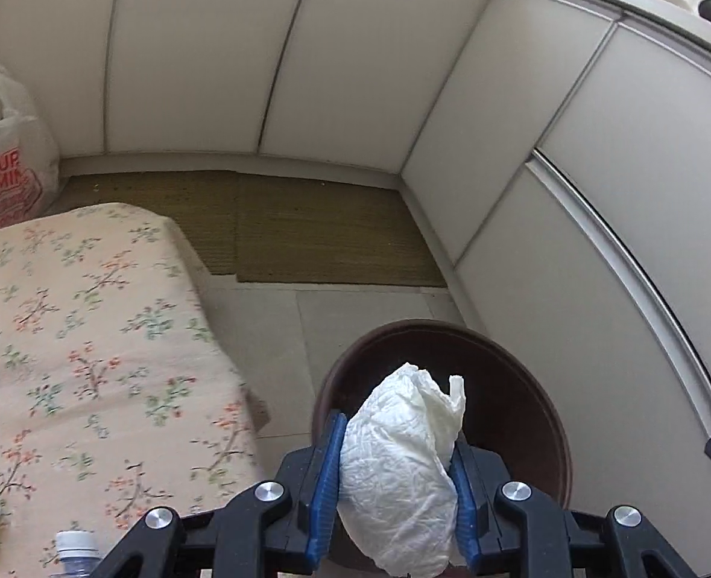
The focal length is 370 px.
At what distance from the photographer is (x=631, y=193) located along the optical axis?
401 mm

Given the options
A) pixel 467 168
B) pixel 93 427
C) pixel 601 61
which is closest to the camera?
pixel 93 427

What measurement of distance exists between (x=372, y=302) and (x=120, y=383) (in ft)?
1.882

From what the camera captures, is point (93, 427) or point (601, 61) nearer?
point (93, 427)

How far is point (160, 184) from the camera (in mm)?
840

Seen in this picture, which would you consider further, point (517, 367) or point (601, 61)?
point (601, 61)

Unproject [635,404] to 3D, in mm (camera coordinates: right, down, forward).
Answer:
(373, 146, 377)

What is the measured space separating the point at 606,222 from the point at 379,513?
53.1 centimetres

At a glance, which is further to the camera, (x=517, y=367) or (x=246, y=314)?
(x=246, y=314)

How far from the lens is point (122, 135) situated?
72.5 centimetres

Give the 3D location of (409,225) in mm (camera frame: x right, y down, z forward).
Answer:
(147, -177, 1023)

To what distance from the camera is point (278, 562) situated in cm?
5.9

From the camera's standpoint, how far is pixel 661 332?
1.160 ft

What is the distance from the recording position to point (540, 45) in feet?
1.758

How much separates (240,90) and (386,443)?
0.869 meters

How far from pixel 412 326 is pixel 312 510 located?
0.301 meters

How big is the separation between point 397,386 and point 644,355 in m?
0.448

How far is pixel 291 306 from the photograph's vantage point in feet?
2.336

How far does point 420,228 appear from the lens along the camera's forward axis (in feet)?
3.337

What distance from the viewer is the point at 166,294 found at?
336 millimetres

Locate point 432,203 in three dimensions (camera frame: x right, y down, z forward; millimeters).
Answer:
(186, -214, 887)

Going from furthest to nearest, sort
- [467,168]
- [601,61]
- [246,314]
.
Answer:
[467,168] → [246,314] → [601,61]

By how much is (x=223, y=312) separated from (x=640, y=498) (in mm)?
745
